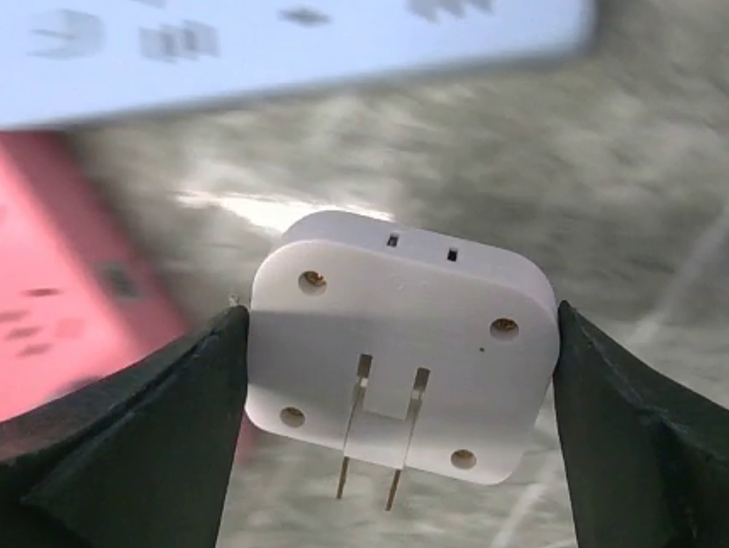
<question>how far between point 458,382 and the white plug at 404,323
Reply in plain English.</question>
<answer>I get 0.018 m.</answer>
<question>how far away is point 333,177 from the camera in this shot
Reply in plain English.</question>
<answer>I'd say 0.202 m.</answer>
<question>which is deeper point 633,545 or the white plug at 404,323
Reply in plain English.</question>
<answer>The white plug at 404,323, I'd say.</answer>
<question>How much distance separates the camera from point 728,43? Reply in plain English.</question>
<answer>It's 0.155 m away.</answer>
